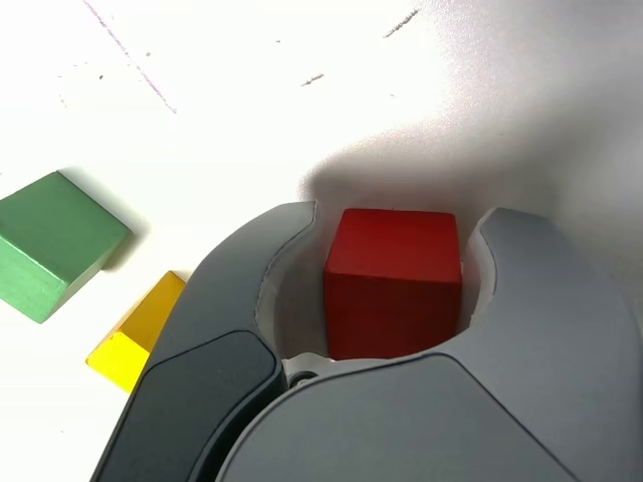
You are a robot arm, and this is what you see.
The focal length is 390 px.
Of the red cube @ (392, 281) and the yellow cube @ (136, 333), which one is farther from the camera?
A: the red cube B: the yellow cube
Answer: B: the yellow cube
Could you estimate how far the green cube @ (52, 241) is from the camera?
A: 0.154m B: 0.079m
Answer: A: 0.154m
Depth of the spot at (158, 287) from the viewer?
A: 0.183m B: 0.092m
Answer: A: 0.183m
